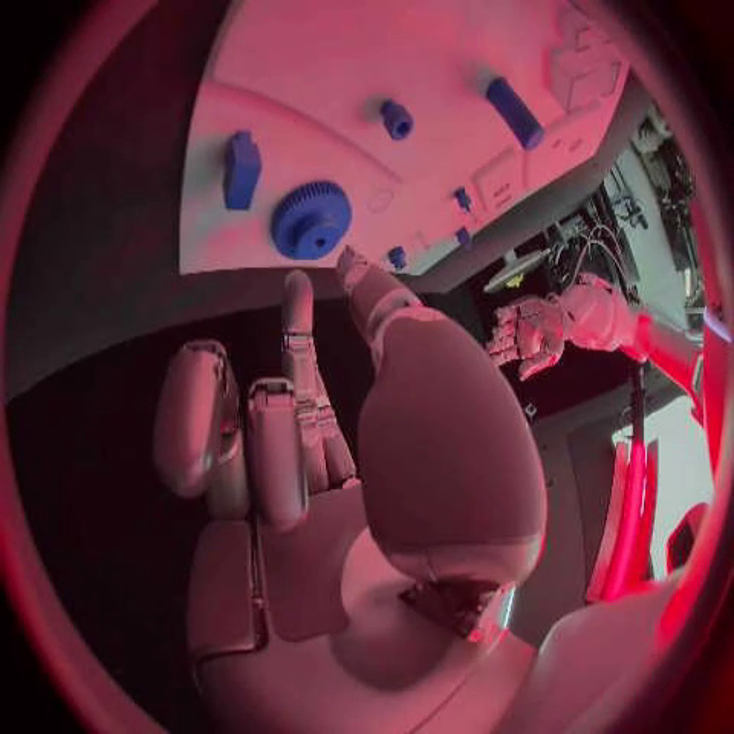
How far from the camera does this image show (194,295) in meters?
0.146

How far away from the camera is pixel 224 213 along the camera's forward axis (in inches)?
3.83

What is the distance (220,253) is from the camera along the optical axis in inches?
4.84

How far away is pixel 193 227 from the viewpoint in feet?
0.295

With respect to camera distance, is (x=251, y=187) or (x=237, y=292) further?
(x=237, y=292)

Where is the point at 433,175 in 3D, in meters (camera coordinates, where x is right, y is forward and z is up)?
(0.063, 0.145, 0.135)

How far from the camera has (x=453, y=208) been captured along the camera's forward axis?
0.686ft

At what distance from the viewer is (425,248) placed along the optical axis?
0.948 feet

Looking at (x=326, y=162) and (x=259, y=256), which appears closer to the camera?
(x=326, y=162)

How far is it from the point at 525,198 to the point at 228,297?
0.436 meters

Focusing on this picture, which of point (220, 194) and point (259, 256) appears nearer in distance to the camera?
point (220, 194)

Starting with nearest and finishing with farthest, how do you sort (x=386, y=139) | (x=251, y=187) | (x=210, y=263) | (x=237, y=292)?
(x=251, y=187) < (x=386, y=139) < (x=210, y=263) < (x=237, y=292)

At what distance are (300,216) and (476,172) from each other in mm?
179

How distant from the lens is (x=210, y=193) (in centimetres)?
8.0

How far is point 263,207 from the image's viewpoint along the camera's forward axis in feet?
0.363

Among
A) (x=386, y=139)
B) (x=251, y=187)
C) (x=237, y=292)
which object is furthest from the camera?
(x=237, y=292)

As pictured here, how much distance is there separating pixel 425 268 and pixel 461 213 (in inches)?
5.94

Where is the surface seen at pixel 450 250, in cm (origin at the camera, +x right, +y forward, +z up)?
(16.3, 33.7, 17.3)

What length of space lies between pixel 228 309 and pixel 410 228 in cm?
22.4

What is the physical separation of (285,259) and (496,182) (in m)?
0.237

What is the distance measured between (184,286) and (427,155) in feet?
0.687

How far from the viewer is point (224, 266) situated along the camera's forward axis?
13.7cm

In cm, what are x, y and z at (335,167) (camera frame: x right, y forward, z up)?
(-1.7, 10.9, 10.3)
